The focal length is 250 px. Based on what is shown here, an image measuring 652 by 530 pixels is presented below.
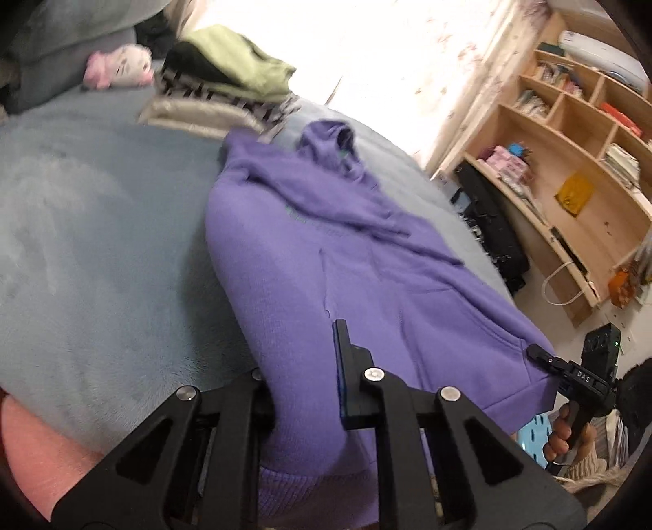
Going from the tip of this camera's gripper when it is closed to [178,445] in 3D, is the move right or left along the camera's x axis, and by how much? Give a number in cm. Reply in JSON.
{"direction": "left", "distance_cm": 3.8}

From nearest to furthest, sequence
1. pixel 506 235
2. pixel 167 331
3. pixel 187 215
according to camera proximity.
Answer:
pixel 167 331
pixel 187 215
pixel 506 235

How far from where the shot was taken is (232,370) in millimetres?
193

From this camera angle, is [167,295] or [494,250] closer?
[167,295]

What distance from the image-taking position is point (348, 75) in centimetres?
145.9

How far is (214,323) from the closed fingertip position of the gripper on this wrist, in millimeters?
134

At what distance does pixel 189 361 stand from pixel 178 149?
375 millimetres

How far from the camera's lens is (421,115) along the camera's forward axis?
1.563m

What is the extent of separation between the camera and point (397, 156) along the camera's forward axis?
1.206 meters

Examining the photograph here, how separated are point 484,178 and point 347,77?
124.0 centimetres

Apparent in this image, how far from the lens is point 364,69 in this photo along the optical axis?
1.415 m

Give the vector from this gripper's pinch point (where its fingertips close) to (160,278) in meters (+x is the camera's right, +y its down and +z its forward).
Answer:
(-0.159, -0.015, 0.080)

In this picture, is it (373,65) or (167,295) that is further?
(373,65)

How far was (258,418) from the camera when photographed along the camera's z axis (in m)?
0.070

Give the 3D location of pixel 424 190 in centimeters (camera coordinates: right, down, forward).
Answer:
(46.3, -30.3, 102.2)

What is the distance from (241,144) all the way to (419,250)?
43.4 centimetres

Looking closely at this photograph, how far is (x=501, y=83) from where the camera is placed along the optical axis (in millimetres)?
1183

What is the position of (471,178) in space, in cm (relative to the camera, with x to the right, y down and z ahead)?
(109.8, -58.2, 151.2)

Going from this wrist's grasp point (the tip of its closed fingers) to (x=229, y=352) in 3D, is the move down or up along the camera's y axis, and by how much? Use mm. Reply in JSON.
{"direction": "down", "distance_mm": 51}

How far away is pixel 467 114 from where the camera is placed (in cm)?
146.5

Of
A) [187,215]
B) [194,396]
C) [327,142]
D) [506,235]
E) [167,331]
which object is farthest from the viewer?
[506,235]

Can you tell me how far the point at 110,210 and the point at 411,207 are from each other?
0.790m

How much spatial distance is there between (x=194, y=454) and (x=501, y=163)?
2046 millimetres

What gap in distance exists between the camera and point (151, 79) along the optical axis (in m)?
0.493

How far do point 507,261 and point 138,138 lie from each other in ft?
5.624

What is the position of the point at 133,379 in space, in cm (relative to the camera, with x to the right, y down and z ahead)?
(-14.8, 9.6, 13.8)

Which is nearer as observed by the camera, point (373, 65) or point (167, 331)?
point (167, 331)
